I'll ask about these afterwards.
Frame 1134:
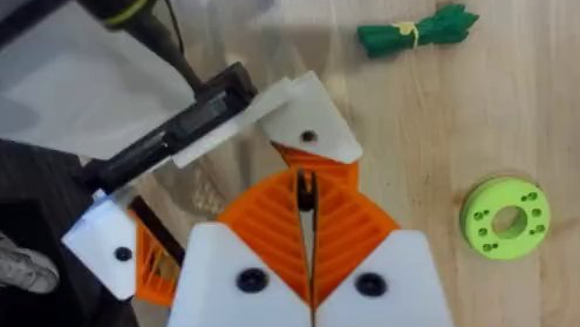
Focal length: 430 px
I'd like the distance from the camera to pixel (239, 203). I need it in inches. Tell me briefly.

Somewhere near 6.8 inches.

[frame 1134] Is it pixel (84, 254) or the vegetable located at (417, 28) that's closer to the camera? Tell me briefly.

Pixel (84, 254) is nearer.

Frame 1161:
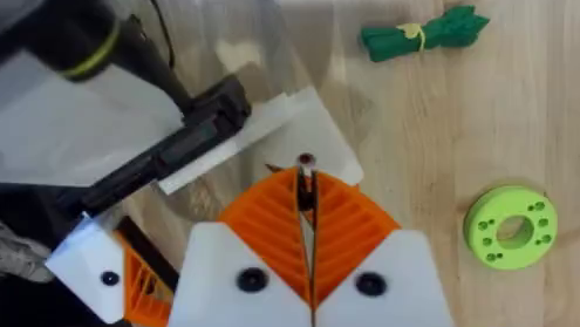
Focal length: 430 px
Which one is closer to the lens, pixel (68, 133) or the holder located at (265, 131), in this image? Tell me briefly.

Pixel (68, 133) is closest.

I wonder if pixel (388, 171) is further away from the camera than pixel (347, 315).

yes

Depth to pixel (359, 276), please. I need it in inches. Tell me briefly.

About 5.6 inches.

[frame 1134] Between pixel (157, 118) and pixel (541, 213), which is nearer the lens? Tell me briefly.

Pixel (157, 118) is closest.

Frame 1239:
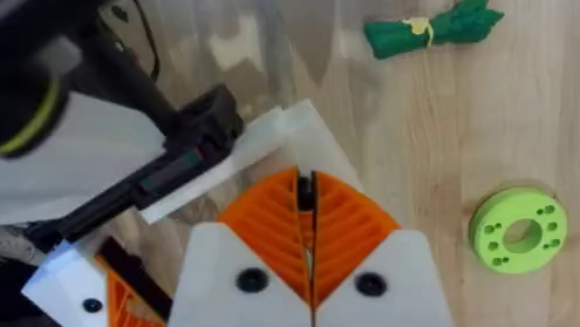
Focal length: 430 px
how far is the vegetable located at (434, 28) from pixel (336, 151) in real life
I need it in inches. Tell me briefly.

Around 7.3 inches.

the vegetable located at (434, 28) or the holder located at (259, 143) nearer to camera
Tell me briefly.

The holder is nearer.

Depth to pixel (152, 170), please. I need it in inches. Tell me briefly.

Approximately 7.0 inches.

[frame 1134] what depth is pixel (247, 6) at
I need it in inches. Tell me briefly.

The depth is 15.3 inches.

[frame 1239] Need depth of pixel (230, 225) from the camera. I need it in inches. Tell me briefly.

Maybe 6.5 inches.

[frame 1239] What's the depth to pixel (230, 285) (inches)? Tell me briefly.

5.3 inches.

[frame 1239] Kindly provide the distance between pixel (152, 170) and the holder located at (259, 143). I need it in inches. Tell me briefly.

The distance is about 1.8 inches.

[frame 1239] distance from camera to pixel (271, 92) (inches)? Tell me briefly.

14.4 inches, roughly.

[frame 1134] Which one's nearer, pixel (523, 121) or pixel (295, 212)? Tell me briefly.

pixel (295, 212)

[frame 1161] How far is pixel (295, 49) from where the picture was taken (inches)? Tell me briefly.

It's about 14.9 inches away.

